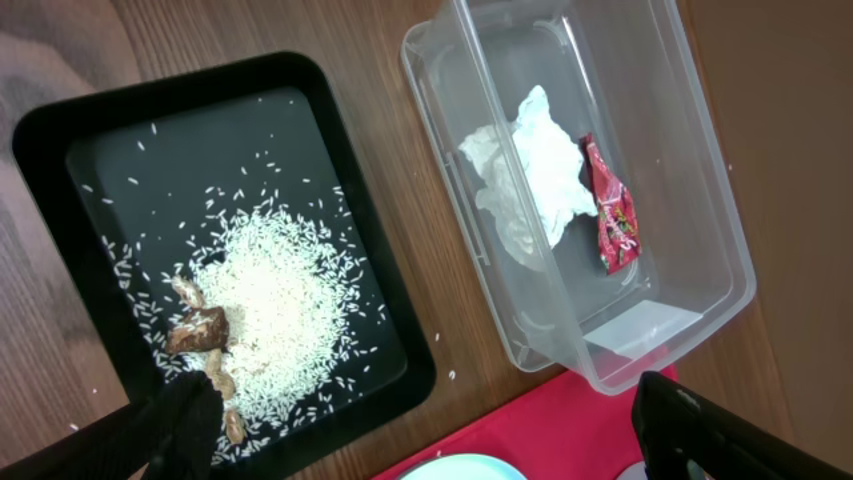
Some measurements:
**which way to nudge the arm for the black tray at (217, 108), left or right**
Left.

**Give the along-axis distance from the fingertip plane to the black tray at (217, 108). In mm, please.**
About 254 millimeters.

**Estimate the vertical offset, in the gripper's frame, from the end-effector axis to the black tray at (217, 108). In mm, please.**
I'd say 21 millimeters up.

